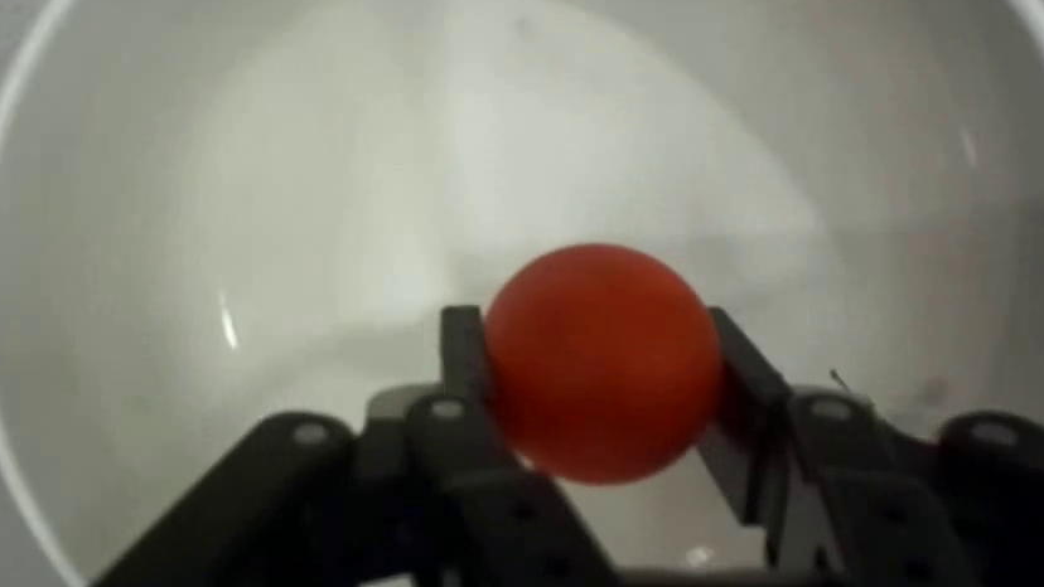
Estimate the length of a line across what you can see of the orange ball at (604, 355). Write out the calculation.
Actual size ~ 4.0 cm
Endpoints: (596, 243), (614, 484)
Size in the image = sqrt((614 - 596)**2 + (484 - 243)**2) = 242 px
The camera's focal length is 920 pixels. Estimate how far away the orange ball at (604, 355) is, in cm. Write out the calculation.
Depth = focal length * actual size / size in the image = 920 * 4.0 / 242 = 15.2 cm
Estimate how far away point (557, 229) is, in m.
0.207
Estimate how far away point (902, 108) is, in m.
0.160
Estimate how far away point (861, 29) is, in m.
0.154
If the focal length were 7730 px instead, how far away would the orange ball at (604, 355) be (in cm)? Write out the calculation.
Depth = focal length * actual size / size in the image = 7730 * 4.0 / 242 = 127.8 cm
